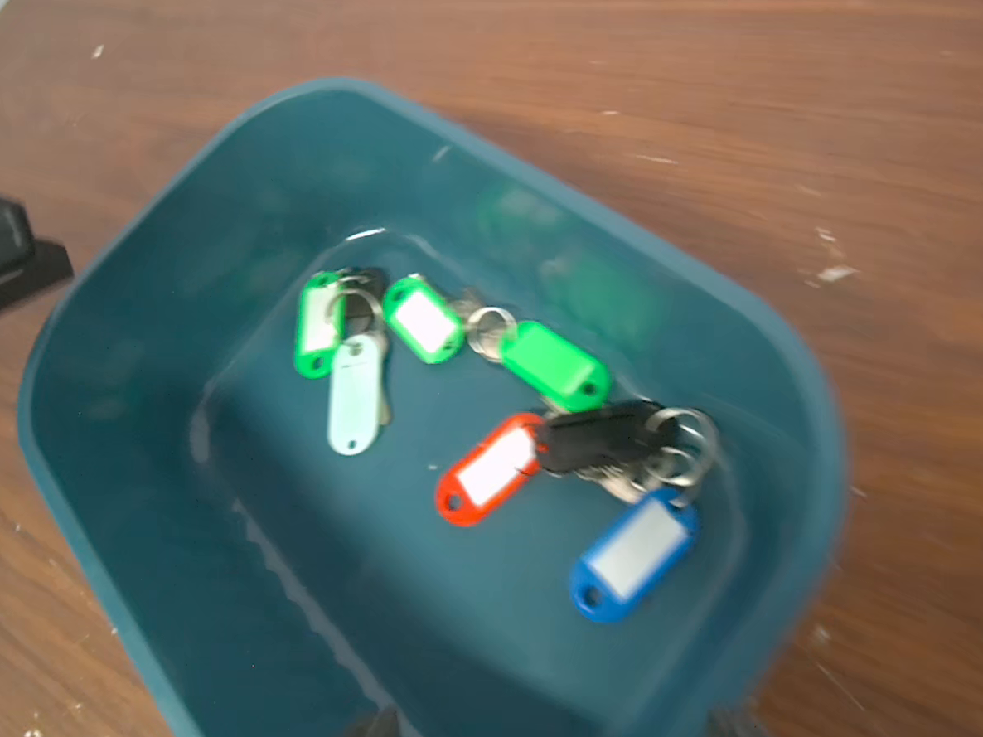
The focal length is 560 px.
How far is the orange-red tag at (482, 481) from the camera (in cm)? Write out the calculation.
True size ≈ 4.6 cm
Endpoints: (442, 516), (536, 434)
Apparent size = √((536 - 442)² + (516 - 434)²) = 125 px
Distance = focal length × true size / apparent size = 560 × 4.6 / 125 = 20.6 cm
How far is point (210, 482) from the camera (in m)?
0.237
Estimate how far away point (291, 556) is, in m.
0.220
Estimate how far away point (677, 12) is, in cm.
28.4
